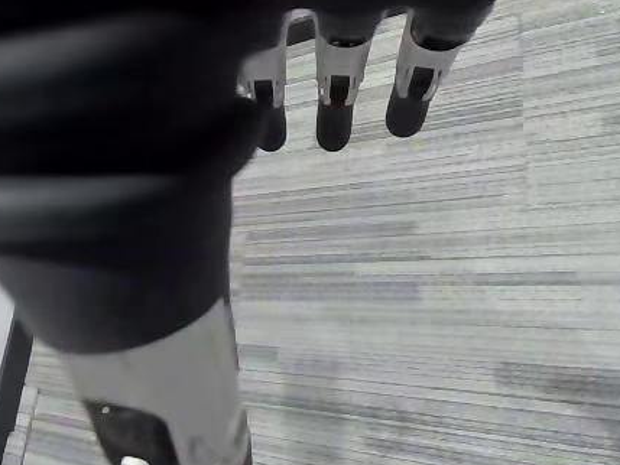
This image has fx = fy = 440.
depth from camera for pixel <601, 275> I'd estimate 56.8 cm.
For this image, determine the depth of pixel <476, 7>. It's 8.7 cm away.
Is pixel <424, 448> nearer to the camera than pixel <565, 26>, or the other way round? Pixel <424, 448> is closer.
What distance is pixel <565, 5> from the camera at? Roughly 70.3 cm.
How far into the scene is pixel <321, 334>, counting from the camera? It's 69.7 cm away.
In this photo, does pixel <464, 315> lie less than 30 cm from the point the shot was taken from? No
